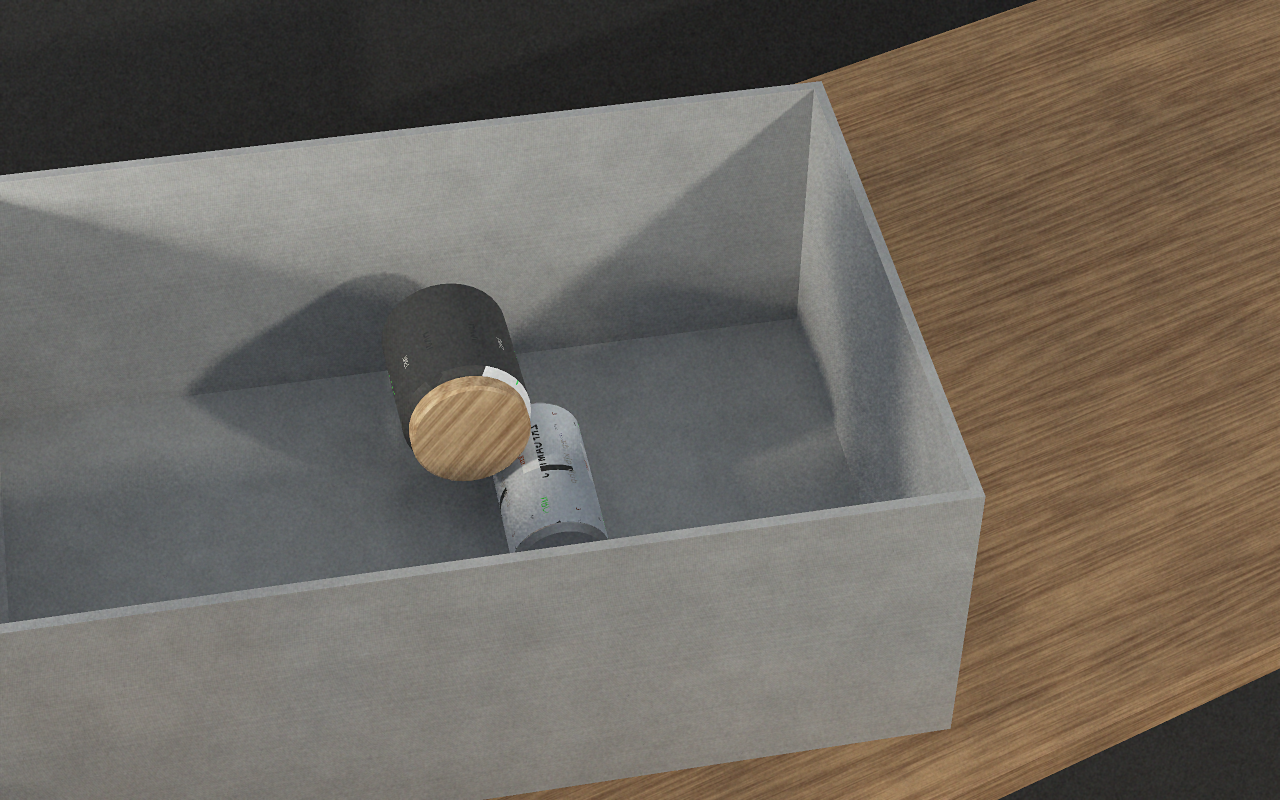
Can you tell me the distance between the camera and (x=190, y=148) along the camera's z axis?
242.7cm

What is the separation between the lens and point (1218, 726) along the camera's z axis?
9.564 feet

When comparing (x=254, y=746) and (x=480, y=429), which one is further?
(x=480, y=429)

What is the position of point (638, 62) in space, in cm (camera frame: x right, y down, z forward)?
(-0.1, -31.9, 263.5)

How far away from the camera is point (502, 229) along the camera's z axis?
1.956m

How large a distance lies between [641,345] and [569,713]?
0.411m

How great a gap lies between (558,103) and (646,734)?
100.0cm

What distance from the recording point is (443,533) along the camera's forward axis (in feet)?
6.290

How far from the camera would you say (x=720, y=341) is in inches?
80.98

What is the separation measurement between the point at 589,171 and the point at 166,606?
1.658 ft

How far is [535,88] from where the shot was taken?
2590 mm

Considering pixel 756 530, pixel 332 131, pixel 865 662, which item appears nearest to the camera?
pixel 756 530

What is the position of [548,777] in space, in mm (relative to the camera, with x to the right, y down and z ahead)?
(-58, 238, 1758)

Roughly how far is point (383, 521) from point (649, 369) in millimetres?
239

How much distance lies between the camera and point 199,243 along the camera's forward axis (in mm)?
1910

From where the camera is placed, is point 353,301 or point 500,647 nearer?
point 500,647

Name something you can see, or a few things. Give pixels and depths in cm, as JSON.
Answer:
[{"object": "jar", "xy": [456, 382], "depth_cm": 182.9}]

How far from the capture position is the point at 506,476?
188.4 centimetres
